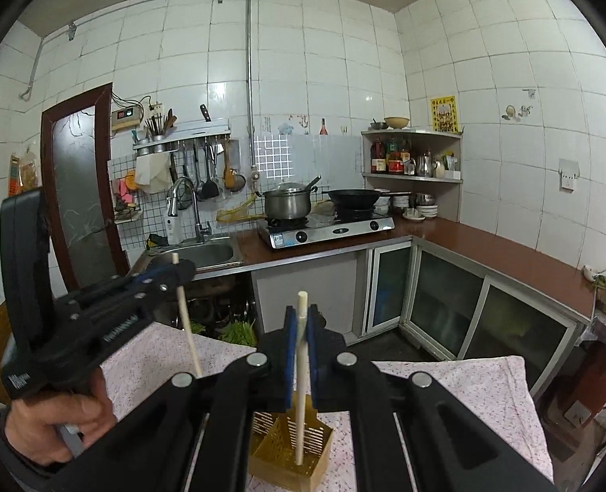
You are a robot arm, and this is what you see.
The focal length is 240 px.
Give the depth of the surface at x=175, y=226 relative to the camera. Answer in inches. 52.4 in
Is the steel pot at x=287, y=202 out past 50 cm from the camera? yes
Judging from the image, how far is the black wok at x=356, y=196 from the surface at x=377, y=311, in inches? 27.9 in
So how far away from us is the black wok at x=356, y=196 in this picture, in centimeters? 131.8 cm
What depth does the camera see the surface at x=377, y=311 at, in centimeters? 142.4 cm
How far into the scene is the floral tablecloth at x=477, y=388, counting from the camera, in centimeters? 34.2 cm
